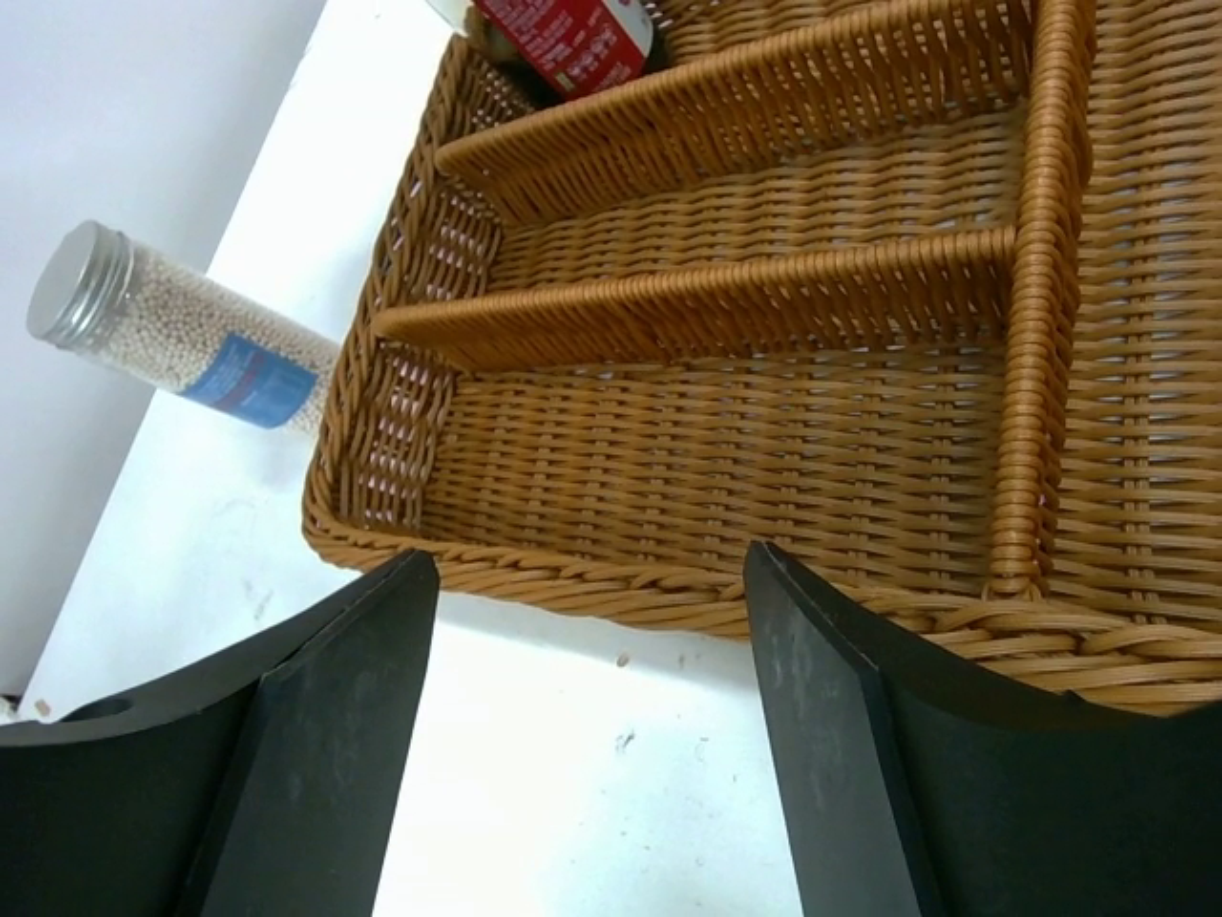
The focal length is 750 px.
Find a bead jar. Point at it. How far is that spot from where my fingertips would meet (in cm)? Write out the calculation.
Where the fingertips would meet: pixel (589, 563), depth: about 14.9 cm
Bead jar: pixel (117, 304), depth: about 31.9 cm
Forward = object depth - fingertip depth = 31.9 - 14.9 = 17.0 cm
Right of the fingertips: about -20.9 cm
Down from the fingertips: about -8.8 cm
Straight-line distance = sqrt(forward^2 + right^2 + down^2) = sqrt(17.0^2 + (-20.9)^2 + (-8.8)^2) = 28.3 cm
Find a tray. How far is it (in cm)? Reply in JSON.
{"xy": [608, 491], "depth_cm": 28.9}
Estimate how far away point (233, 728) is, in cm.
7.2
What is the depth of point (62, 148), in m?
0.599
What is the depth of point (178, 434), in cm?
56.2
